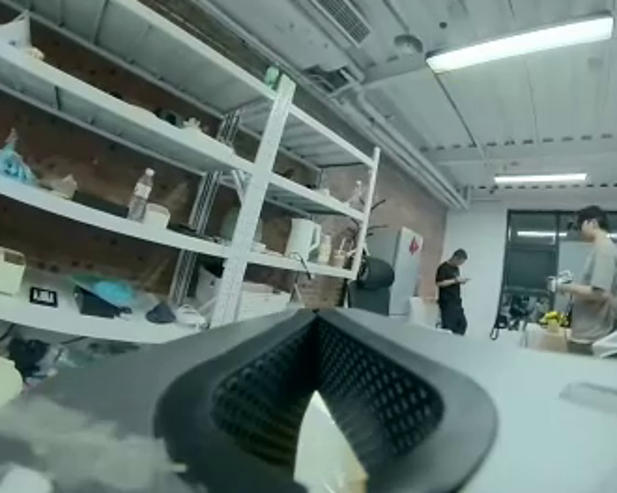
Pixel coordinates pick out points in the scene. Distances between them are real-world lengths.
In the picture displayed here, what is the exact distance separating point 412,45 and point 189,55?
4.291 feet

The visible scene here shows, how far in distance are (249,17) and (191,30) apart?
41.6 cm

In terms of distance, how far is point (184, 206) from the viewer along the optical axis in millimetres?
1708

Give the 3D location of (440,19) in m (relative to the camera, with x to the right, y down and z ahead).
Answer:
(0.973, -1.549, 1.461)

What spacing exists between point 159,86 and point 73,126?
0.554 meters

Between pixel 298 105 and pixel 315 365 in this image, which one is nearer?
pixel 315 365

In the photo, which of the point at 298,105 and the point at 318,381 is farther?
the point at 298,105

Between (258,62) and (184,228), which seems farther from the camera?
(258,62)

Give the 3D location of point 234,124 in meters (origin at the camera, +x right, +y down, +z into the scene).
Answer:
(-0.509, -0.812, 1.747)

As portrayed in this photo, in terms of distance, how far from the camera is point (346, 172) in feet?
9.301

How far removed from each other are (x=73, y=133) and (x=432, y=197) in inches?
182.96

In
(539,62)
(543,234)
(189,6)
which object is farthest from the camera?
(543,234)

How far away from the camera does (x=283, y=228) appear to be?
7.618ft

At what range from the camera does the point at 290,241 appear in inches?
70.15

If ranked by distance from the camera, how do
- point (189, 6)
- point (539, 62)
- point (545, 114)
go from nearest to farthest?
1. point (189, 6)
2. point (539, 62)
3. point (545, 114)

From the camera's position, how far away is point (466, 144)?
319.5cm

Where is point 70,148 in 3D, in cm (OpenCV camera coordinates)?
(-128.7, -44.5, 118.1)

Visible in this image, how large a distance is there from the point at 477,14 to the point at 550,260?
4391 millimetres

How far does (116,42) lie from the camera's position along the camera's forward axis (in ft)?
3.367

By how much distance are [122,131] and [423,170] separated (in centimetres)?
336.4

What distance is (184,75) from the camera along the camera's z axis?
1287 mm

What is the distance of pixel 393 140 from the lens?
282.5cm

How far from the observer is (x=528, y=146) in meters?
2.741
